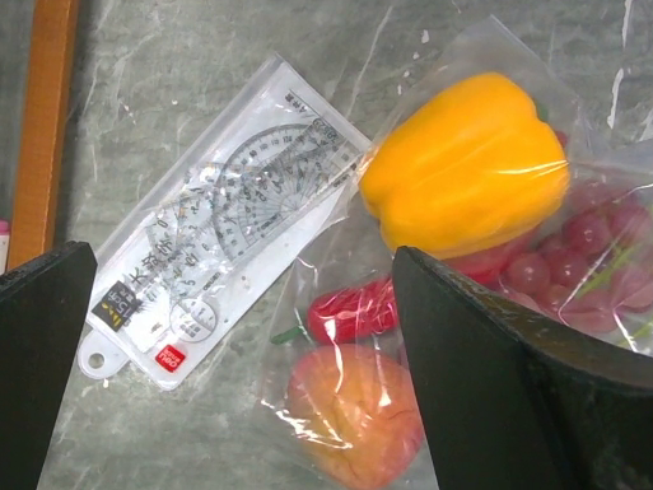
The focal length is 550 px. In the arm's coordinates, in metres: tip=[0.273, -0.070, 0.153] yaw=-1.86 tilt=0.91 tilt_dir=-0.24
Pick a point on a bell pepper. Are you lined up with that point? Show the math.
Bell pepper: pixel (465, 180)
Where the gripper would land if it went straight down: (267, 228)
Error right in the image ≈ 0.082 m
Error up in the image ≈ 0.023 m
Image right, in the arm's axes = (cos(yaw), sin(yaw)) = (cos(-1.86), sin(-1.86)) = (-0.285, -0.958)
Image up, in the arm's axes = (-sin(yaw), cos(yaw)) = (0.958, -0.285)
Move = error right * image right + error up * image up = 0.082 * (-0.285, -0.958) + 0.023 * (0.958, -0.285) = (-0.001, -0.085) m
Goal = tip + move = (0.273, -0.070) + (-0.001, -0.085) = (0.272, -0.155) m
Length of the move = sqrt((-0.001)^2 + (-0.085)^2) = 0.085 m
Lined up (within 0.02 m)? 0.085 >= 0.02, so no
